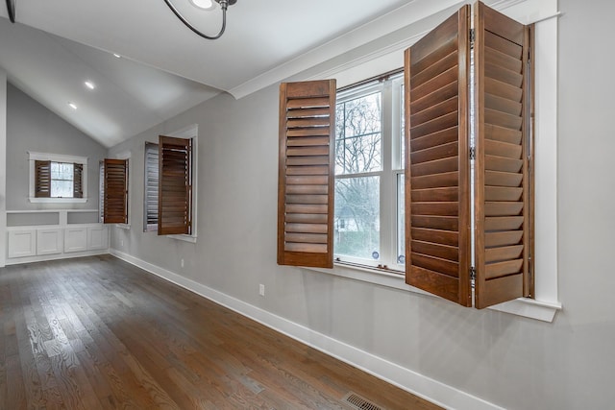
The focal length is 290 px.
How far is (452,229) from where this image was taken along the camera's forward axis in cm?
140

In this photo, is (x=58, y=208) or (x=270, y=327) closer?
(x=270, y=327)

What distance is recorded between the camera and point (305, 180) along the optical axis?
2.26m

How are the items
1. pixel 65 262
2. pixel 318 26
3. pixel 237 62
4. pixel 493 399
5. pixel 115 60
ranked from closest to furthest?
pixel 493 399 → pixel 318 26 → pixel 237 62 → pixel 115 60 → pixel 65 262

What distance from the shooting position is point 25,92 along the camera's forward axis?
6.21 metres

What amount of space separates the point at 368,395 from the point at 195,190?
10.8ft

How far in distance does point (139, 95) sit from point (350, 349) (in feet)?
15.0

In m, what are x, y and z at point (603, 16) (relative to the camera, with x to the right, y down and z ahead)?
(1.34, -0.85, 1.32)

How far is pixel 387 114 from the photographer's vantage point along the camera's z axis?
2111 millimetres

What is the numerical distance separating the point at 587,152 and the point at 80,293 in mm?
5396

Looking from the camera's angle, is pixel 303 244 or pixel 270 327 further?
pixel 270 327

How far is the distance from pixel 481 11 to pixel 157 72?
3.68 m

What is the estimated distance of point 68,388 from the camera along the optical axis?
6.39 feet

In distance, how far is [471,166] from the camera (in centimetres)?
134

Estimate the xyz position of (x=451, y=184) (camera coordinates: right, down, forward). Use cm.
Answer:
(68, -10, 139)

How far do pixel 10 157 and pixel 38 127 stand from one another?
2.79ft

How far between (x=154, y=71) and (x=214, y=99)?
2.63 ft

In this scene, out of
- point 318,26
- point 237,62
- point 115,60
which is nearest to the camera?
point 318,26

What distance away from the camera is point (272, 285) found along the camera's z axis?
294cm

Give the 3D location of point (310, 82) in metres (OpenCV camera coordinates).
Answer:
(0.03, -0.94, 2.24)

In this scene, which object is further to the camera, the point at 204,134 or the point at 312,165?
the point at 204,134

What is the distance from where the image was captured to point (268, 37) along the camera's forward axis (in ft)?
7.70

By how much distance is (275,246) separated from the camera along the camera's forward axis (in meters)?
2.89
